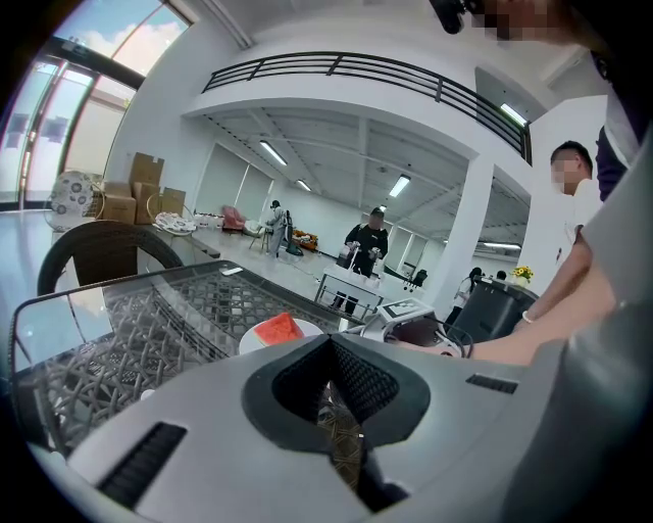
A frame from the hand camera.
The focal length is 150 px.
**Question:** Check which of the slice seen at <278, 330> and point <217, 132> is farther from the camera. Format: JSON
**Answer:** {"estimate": "point <217, 132>"}

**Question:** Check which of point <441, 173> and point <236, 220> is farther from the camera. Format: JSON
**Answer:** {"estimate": "point <236, 220>"}

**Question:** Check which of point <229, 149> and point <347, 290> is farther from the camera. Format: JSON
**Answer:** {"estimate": "point <229, 149>"}

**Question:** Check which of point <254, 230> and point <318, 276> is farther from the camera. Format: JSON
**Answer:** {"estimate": "point <254, 230>"}

